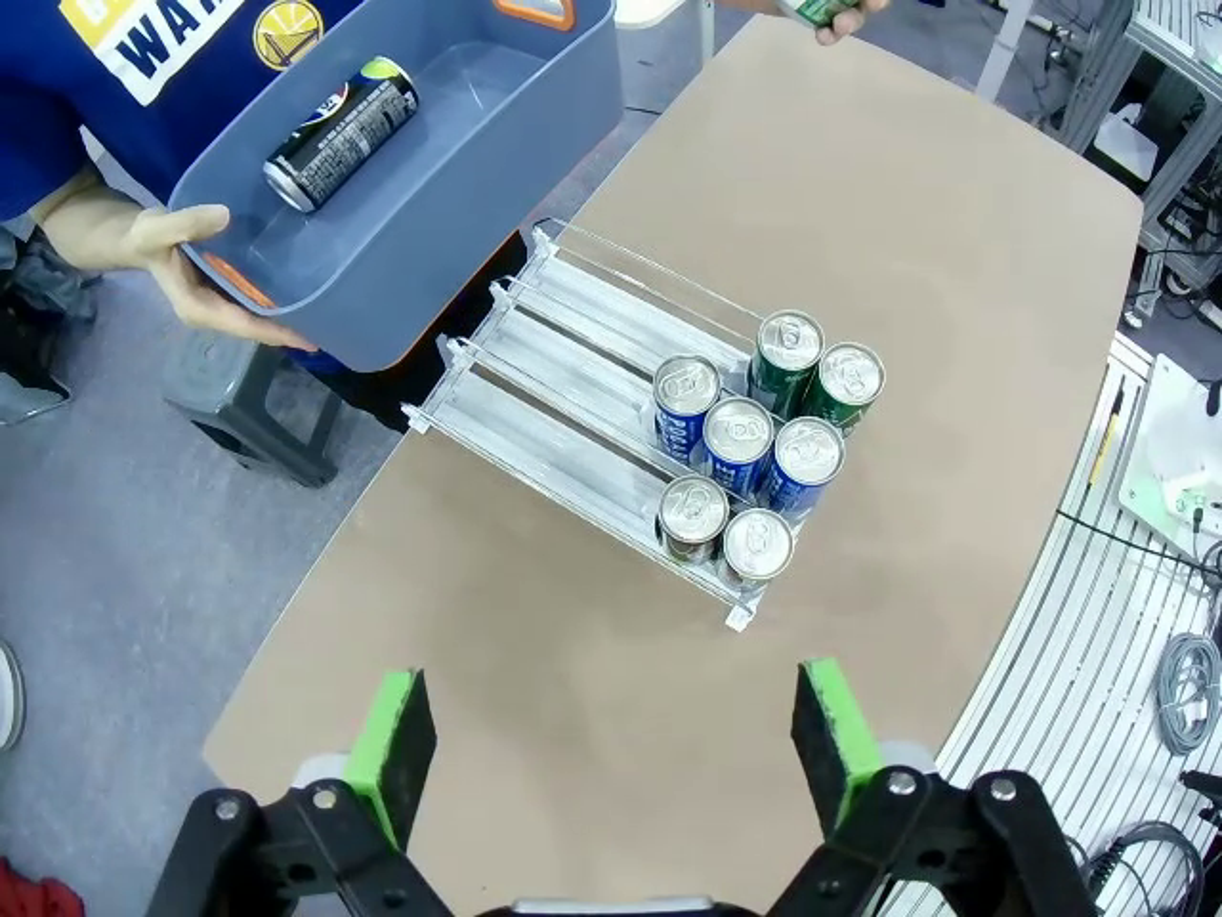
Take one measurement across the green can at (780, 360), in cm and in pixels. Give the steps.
Physical size ≈ 4.7 cm
Opposite edges: (754, 350), (811, 373)
Size in pixels = √((811 - 754)² + (373 - 350)²) = 61 px
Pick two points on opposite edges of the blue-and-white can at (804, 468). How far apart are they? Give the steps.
Physical size ≈ 4.5 cm
Opposite edges: (774, 451), (827, 482)
Size in pixels = √((827 - 774)² + (482 - 451)²) = 61 px
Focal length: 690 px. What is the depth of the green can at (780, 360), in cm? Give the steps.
Depth = focal length · physical size / size in pixels = 690 · 4.7 / 61 = 53.2 cm
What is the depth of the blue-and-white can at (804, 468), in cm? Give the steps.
Depth = focal length · physical size / size in pixels = 690 · 4.5 / 61 = 50.9 cm
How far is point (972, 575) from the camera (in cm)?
58.0
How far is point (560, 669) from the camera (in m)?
0.596
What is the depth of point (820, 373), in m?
0.498
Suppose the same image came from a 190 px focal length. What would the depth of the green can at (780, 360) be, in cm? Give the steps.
Depth = focal length · physical size / size in pixels = 190 · 4.7 / 61 = 14.6 cm
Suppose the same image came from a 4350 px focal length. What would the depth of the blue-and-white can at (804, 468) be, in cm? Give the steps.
Depth = focal length · physical size / size in pixels = 4350 · 4.5 / 61 = 320.9 cm
